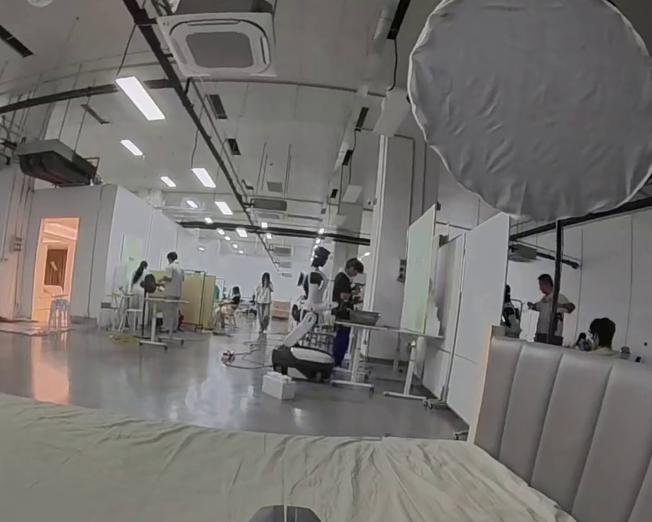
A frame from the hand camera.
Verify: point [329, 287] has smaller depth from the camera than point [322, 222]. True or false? True
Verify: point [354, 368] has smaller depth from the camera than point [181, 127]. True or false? True
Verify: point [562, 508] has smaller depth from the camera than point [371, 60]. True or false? True
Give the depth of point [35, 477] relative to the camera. 1.5 ft
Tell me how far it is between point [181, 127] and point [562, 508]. 25.6 ft
